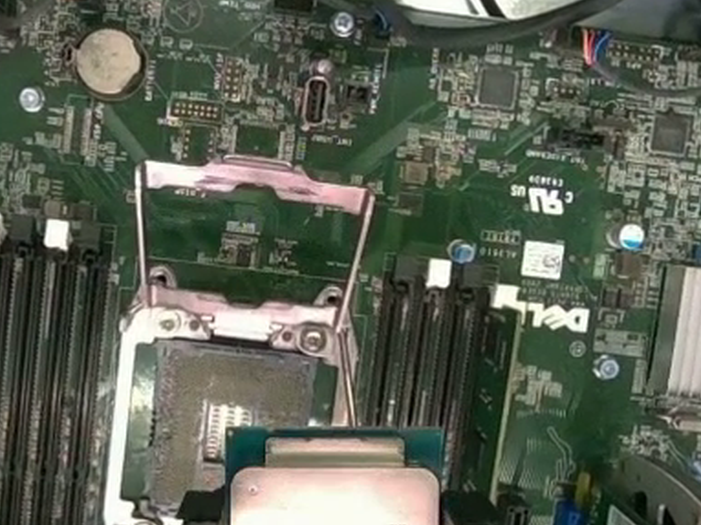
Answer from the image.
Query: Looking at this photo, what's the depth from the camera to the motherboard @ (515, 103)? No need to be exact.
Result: Approximately 24 cm.
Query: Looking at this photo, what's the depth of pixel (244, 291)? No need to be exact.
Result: Approximately 23 cm.
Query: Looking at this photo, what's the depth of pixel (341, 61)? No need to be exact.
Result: Approximately 23 cm.
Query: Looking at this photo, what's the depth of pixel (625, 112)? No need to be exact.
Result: Approximately 24 cm.
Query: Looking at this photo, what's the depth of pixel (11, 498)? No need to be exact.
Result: Approximately 23 cm.
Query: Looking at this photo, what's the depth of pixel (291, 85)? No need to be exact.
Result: Approximately 23 cm.
